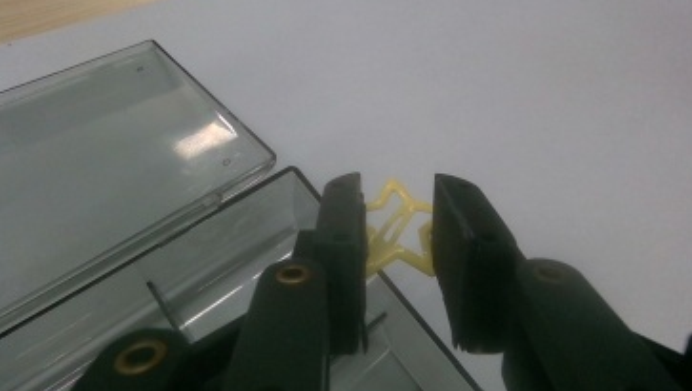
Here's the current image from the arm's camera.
Find the depth of the spot at (370,374). -> 16.3 cm
Find the depth of the spot at (374,121). -> 22.3 cm
Find the depth of the spot at (361,130). -> 21.9 cm
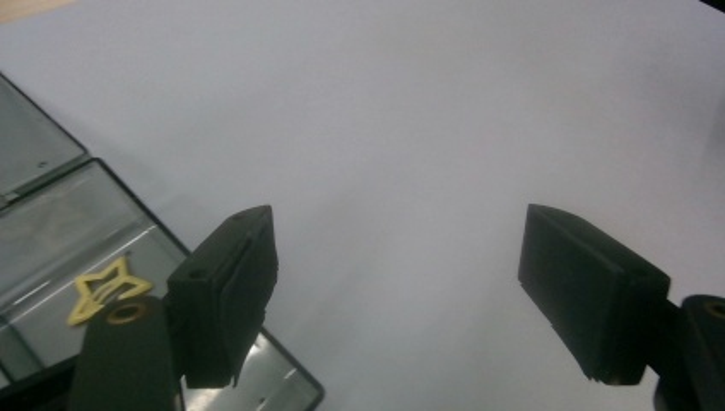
Find the depth of the small yellow star @ (106,286). -> 15.5 cm
Find the depth of the spot at (183,125). -> 20.7 cm
Find the depth of the spot at (477,161). -> 23.2 cm
